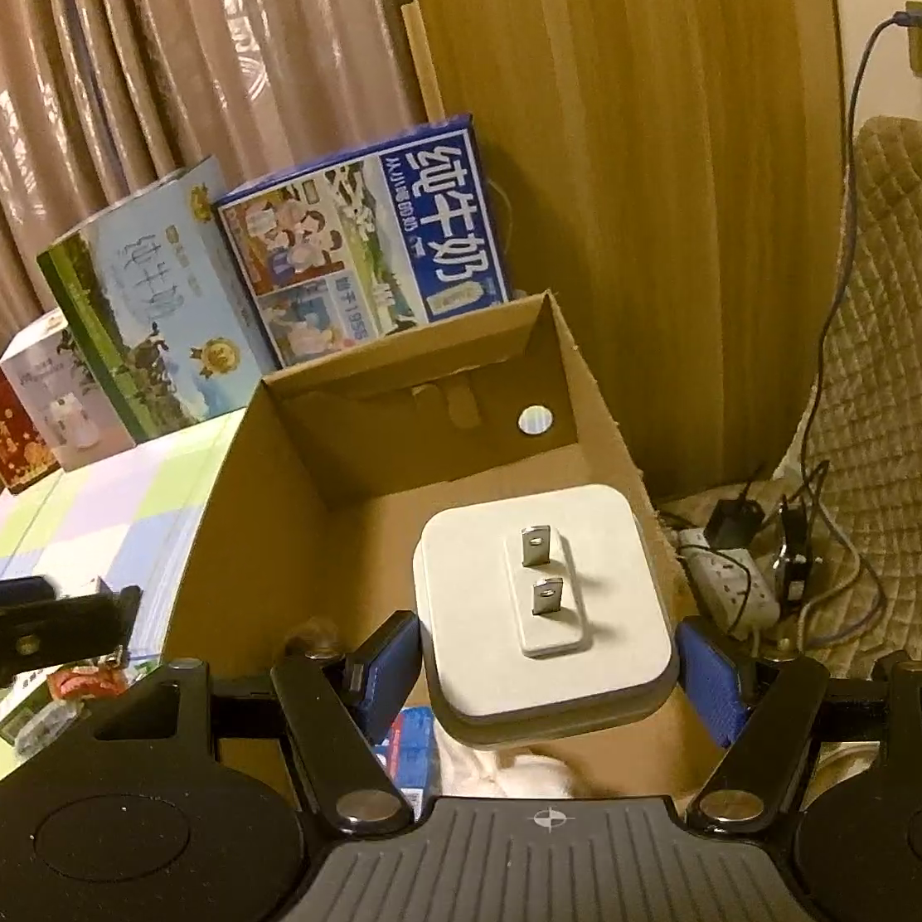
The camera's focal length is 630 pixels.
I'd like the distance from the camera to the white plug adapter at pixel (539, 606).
0.127 m
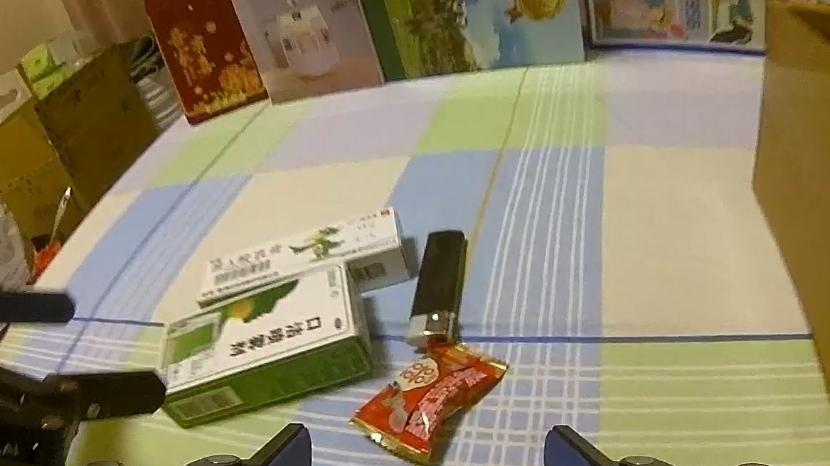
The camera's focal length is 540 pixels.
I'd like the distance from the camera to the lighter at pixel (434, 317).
0.269 m
